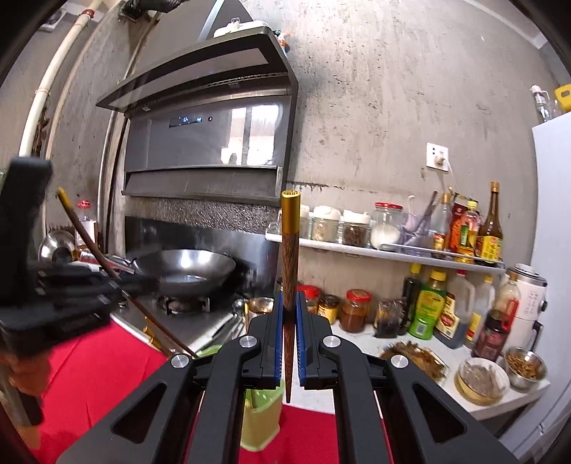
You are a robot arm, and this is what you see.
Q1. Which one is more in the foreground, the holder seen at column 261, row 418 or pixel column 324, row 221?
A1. the holder seen at column 261, row 418

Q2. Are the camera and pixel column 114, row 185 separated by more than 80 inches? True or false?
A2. false

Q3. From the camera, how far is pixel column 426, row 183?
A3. 24.0 inches

